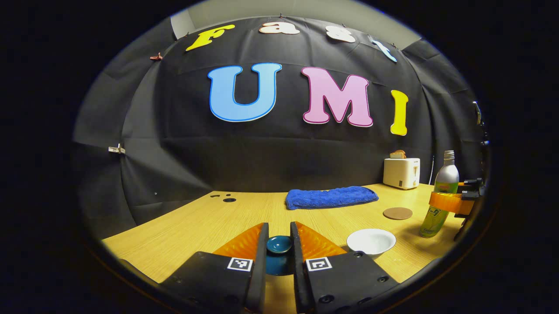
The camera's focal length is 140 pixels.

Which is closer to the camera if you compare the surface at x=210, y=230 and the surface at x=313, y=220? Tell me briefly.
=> It's the surface at x=210, y=230.
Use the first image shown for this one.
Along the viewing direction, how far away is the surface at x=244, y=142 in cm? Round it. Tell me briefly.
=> Around 60 cm.
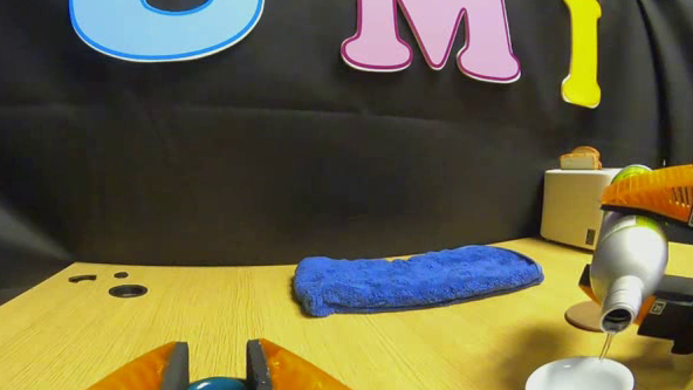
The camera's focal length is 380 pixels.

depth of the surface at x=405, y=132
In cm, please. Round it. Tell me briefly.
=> Estimated at 63 cm.
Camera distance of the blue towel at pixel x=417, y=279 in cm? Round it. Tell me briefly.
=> That's 51 cm.
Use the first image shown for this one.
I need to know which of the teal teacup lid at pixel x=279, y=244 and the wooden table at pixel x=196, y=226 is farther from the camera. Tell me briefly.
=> the wooden table
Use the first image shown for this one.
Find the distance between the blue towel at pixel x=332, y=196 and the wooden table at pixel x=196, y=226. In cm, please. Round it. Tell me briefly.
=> Roughly 48 cm in a straight line.
